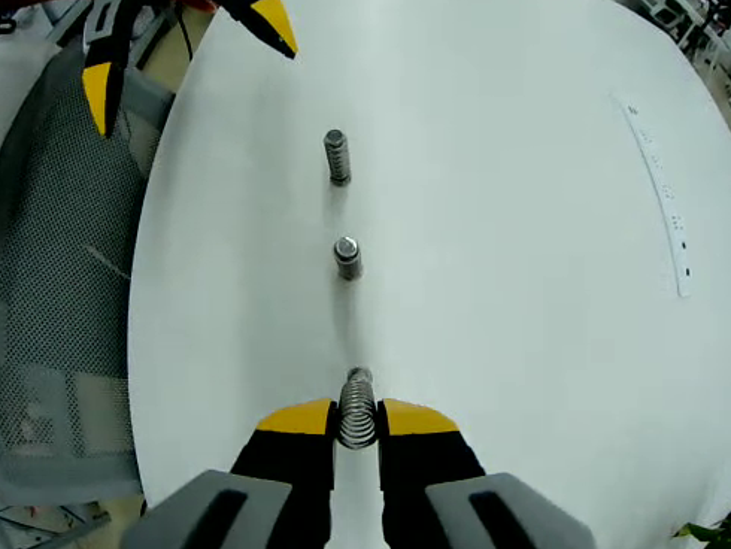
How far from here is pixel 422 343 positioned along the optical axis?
0.224 m

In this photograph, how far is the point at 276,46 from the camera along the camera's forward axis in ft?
0.516

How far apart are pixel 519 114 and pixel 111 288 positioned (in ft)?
1.519

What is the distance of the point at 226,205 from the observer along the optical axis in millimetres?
247

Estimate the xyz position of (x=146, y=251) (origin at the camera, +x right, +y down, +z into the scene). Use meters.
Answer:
(-0.200, -0.018, 0.238)

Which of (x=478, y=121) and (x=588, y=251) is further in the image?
(x=478, y=121)

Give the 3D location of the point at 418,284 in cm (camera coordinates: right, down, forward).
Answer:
(4.0, 0.7, 23.4)

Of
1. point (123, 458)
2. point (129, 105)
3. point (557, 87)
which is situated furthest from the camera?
point (557, 87)

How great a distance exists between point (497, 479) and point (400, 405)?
5.3 centimetres

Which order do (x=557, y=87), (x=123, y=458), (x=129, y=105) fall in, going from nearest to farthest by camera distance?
(x=123, y=458) → (x=129, y=105) → (x=557, y=87)

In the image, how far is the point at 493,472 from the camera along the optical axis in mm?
201

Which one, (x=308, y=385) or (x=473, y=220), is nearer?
(x=308, y=385)

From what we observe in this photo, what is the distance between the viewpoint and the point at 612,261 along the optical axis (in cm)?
23.7

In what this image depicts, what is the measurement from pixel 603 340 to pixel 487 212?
0.163 metres

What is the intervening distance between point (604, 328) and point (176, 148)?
17.72 inches

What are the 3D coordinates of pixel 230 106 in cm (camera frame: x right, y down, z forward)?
(-14.0, -17.2, 27.0)

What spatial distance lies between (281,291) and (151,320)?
0.409 feet

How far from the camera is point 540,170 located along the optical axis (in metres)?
0.255

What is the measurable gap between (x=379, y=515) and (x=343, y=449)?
6.8cm

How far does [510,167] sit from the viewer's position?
25.5 cm

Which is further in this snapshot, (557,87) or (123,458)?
(557,87)

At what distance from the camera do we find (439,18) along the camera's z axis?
0.304m

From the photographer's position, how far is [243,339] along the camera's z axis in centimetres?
22.4
